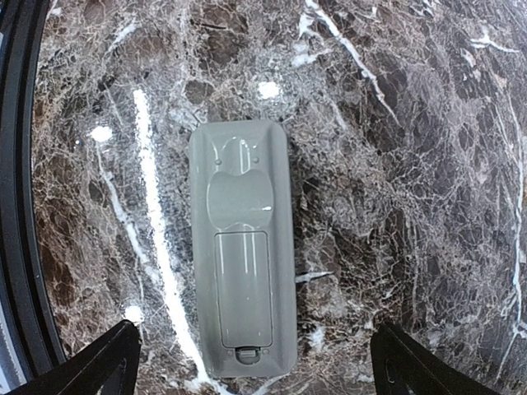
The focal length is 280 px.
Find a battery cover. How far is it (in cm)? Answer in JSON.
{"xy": [244, 288], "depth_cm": 12.4}
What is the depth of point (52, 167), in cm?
15.3
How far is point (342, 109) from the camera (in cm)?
15.2
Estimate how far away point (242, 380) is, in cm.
14.1
